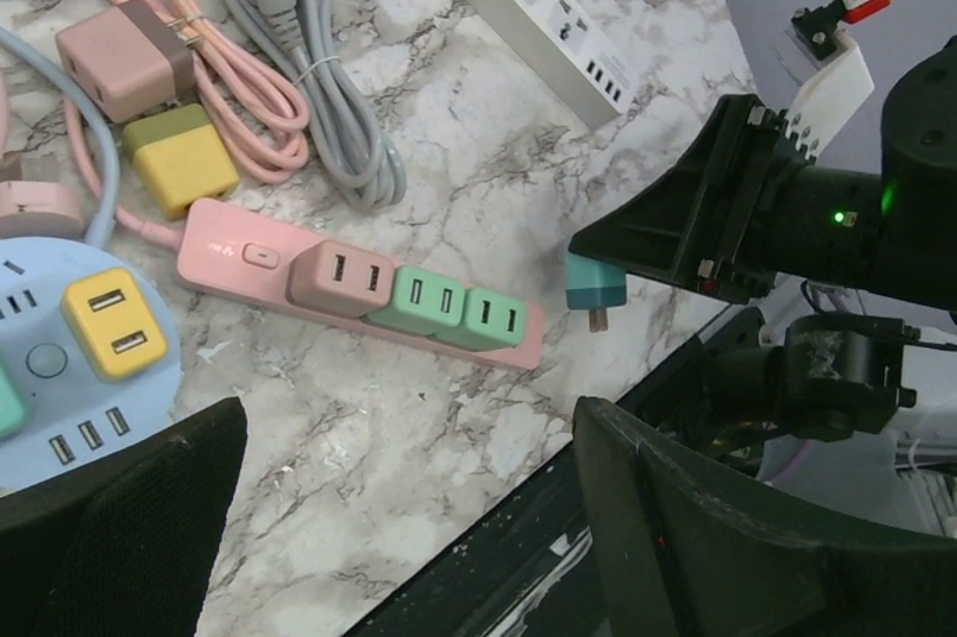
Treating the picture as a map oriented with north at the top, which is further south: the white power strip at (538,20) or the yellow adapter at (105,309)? the yellow adapter
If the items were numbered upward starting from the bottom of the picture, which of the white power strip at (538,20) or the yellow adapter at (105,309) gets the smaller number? the yellow adapter
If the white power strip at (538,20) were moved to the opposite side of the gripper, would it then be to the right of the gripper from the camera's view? no
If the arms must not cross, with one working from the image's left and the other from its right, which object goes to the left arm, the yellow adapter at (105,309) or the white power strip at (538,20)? the yellow adapter
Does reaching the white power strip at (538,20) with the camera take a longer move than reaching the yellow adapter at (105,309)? yes
